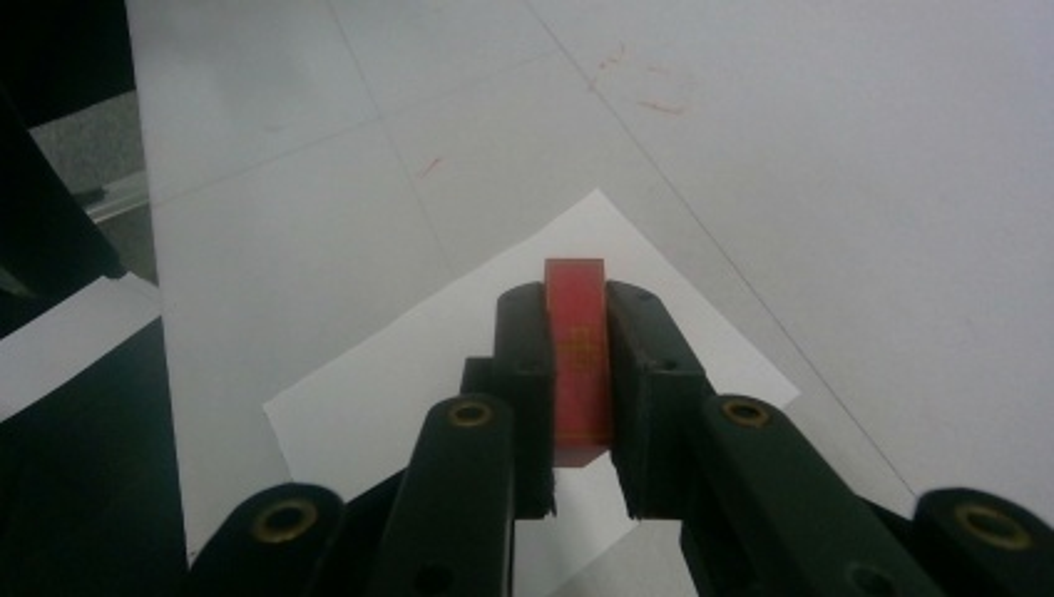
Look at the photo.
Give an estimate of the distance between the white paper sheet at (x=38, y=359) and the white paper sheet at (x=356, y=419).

Somewhere around 17.4 cm.

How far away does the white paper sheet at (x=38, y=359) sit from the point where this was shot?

Its depth is about 24.0 cm.

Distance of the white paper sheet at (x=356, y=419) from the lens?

17.7 cm.

